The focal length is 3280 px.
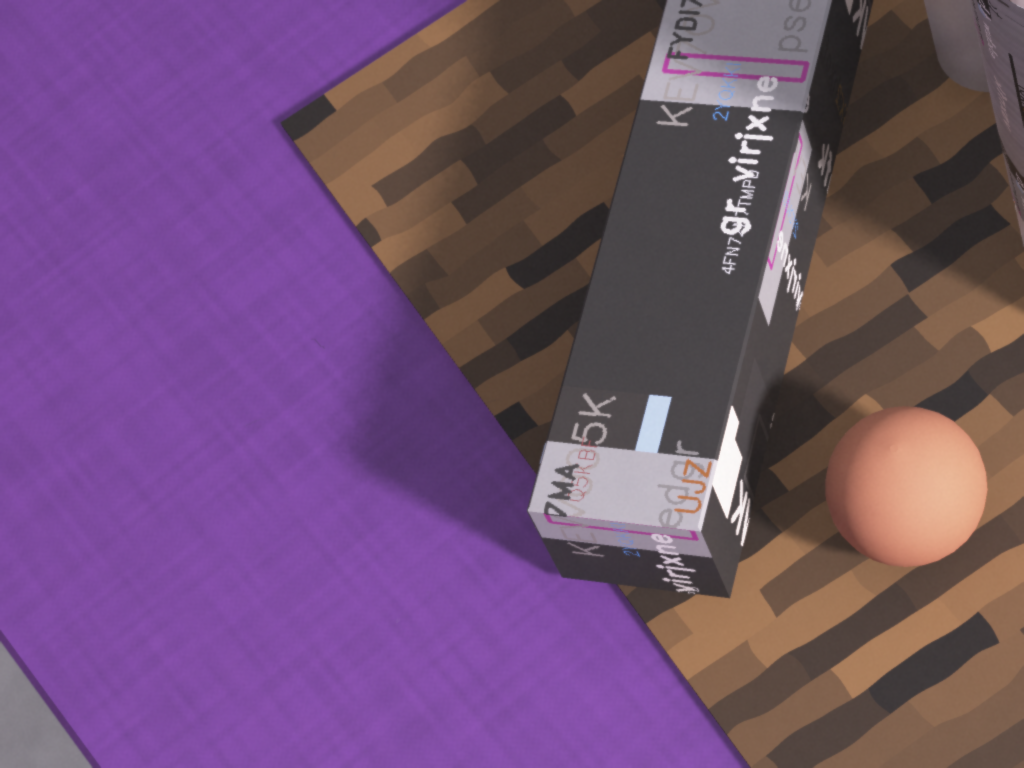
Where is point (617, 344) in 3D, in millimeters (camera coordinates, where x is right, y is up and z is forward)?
(27, 10, 832)

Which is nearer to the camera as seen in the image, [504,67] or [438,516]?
[438,516]

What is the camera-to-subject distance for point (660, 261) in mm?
841

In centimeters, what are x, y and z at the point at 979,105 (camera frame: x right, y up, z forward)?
(12.6, 7.5, 88.7)

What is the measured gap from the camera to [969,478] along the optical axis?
799 mm

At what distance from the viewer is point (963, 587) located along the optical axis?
2.683 ft

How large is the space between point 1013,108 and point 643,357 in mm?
120

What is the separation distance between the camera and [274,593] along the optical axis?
2.853 ft

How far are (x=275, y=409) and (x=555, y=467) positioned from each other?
111 mm

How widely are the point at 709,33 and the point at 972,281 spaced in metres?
0.10

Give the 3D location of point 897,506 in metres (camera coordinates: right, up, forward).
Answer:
(0.093, -0.030, 0.794)

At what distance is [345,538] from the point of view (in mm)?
872

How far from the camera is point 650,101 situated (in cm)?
86.6

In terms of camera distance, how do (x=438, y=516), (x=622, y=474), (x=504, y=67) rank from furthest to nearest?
(x=504, y=67) → (x=438, y=516) → (x=622, y=474)

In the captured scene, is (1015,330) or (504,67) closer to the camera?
(1015,330)

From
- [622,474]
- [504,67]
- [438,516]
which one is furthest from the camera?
[504,67]

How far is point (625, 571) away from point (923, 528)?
81 mm

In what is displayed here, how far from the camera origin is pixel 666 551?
2.676ft

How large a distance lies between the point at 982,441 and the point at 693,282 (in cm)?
8.4

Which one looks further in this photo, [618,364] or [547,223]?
[547,223]

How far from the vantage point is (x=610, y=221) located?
851 mm

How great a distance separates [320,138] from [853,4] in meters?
0.16

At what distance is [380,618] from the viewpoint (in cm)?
85.8
